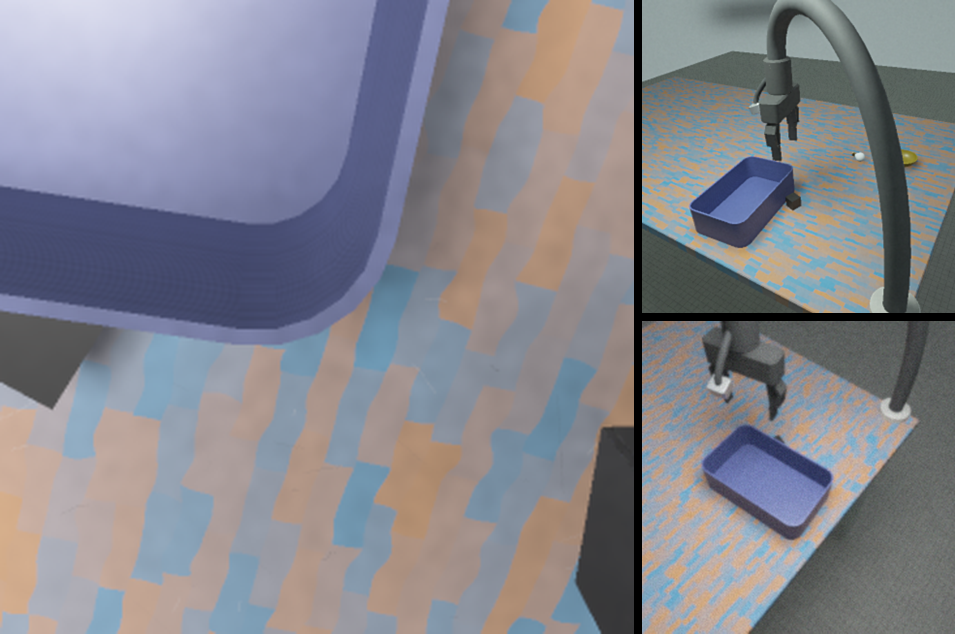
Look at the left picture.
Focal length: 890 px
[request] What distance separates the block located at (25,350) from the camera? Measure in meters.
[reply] approx. 0.229 meters
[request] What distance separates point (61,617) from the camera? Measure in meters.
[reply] approx. 0.302 meters
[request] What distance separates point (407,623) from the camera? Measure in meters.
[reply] approx. 0.309 meters
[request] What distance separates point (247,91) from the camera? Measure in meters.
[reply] approx. 0.233 meters
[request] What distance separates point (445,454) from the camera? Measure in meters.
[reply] approx. 0.283 meters
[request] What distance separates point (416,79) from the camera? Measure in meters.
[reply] approx. 0.163 meters
